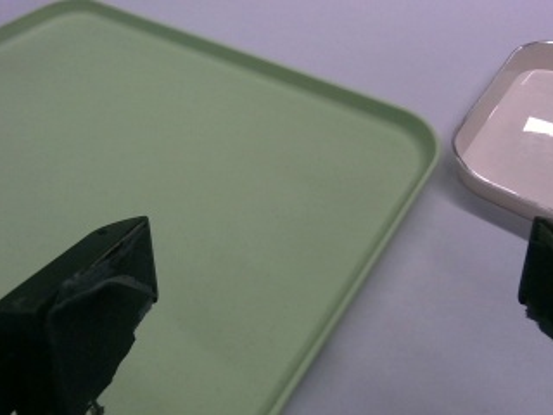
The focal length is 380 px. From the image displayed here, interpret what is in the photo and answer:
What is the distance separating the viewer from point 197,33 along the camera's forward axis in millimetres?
327

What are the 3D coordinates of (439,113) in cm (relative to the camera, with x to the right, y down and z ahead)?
(10.7, -6.2, 23.8)

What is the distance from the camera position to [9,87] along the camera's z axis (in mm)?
304

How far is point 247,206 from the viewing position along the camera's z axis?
0.677 feet

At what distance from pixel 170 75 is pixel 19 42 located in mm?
164

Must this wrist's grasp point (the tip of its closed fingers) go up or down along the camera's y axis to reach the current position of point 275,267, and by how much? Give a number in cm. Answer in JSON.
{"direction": "down", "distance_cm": 2.2}

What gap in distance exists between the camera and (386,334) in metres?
0.158

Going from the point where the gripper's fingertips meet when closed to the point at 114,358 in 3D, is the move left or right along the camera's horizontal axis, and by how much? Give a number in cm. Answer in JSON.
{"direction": "left", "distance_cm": 4.8}

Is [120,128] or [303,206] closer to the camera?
[303,206]

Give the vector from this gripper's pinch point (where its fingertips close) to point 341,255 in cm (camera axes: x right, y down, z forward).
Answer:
(1.5, 1.7, 7.0)

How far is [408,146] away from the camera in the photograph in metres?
0.219

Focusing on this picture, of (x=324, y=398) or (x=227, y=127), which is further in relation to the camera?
(x=227, y=127)

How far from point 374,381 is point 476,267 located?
0.073 m

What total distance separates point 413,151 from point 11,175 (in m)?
0.247

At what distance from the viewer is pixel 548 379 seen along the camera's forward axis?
0.139 metres

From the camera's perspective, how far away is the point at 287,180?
0.700ft

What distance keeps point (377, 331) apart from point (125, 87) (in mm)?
246

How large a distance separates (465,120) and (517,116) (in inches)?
1.93

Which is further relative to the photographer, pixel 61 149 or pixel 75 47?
pixel 75 47

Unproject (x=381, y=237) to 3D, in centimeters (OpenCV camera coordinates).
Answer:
(5.2, 1.5, 18.4)

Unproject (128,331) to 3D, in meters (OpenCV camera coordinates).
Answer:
(-0.030, 0.026, 0.080)

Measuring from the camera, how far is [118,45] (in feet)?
1.062

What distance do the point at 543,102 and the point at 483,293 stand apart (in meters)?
0.151

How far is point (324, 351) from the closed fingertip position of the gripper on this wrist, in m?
0.071

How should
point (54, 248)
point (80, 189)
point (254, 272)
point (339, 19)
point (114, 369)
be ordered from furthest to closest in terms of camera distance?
1. point (339, 19)
2. point (80, 189)
3. point (54, 248)
4. point (254, 272)
5. point (114, 369)

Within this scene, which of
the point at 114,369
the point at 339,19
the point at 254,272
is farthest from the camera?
the point at 339,19

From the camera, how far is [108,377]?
0.240 feet
